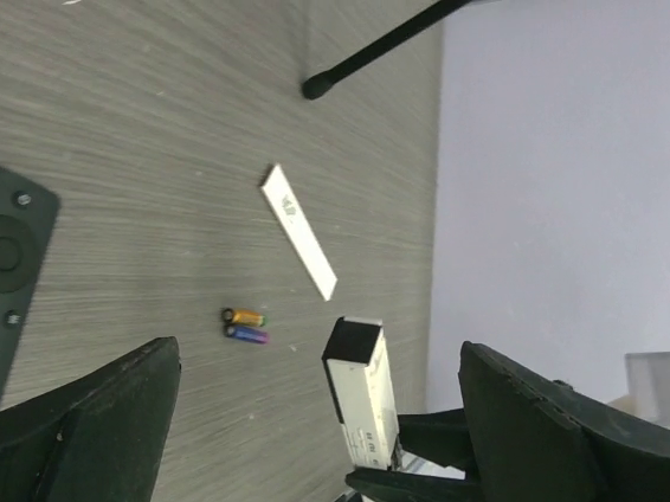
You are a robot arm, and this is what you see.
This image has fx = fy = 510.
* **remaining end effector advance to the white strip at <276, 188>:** 24 cm.
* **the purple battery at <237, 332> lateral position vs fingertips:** 6 cm left.
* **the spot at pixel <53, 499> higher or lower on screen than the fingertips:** Lower.
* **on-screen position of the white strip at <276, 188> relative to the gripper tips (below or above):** Above.
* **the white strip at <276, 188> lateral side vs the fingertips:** Left.
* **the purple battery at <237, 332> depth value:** 36 cm.
